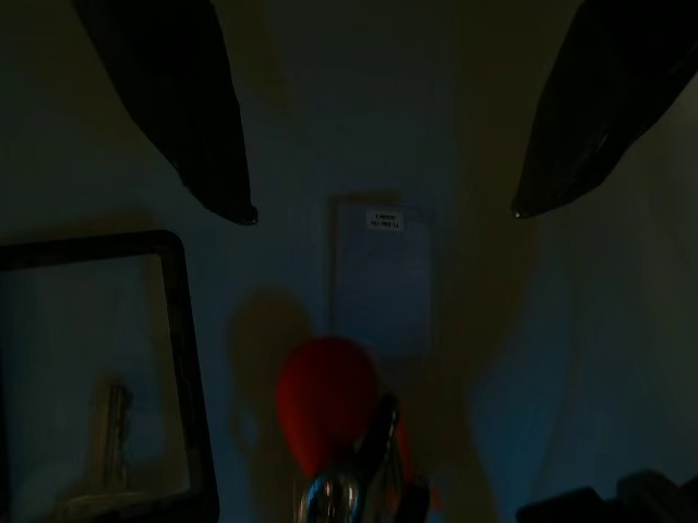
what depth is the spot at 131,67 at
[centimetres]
6.3 centimetres
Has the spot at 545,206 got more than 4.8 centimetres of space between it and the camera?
yes
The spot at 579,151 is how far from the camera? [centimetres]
8.1 centimetres
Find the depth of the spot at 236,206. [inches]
3.7 inches
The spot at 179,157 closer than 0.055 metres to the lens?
no
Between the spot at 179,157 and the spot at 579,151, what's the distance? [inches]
2.9 inches
